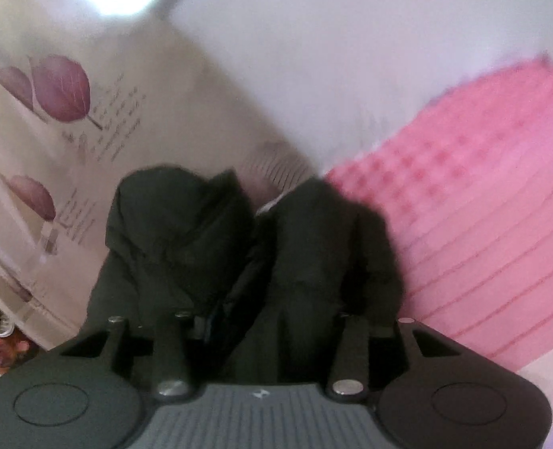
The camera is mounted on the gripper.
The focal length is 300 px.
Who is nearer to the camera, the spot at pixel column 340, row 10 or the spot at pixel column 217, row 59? spot at pixel column 340, row 10
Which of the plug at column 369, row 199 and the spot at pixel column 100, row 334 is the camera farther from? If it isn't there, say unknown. unknown
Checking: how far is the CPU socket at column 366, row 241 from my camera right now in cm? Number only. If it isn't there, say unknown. unknown
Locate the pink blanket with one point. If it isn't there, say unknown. column 484, row 223
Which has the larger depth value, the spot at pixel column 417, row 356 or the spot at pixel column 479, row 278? spot at pixel column 479, row 278
